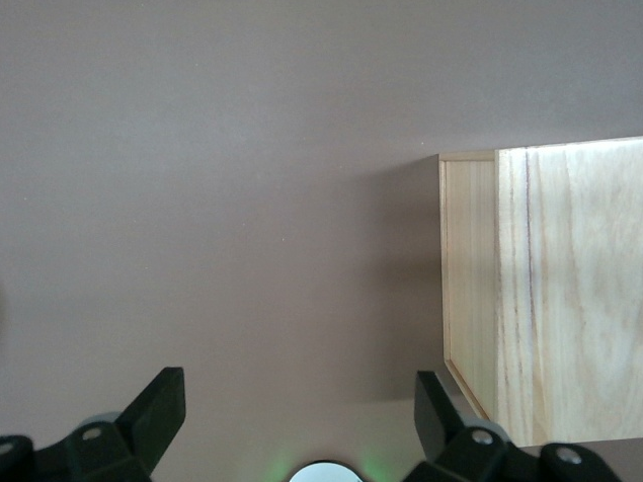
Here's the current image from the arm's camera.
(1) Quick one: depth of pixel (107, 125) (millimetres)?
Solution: 592 millimeters
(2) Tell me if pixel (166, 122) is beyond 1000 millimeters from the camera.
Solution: No
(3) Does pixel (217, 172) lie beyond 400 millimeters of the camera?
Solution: Yes
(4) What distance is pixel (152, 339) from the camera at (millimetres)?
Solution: 654 millimeters
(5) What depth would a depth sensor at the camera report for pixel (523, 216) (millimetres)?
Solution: 399 millimeters
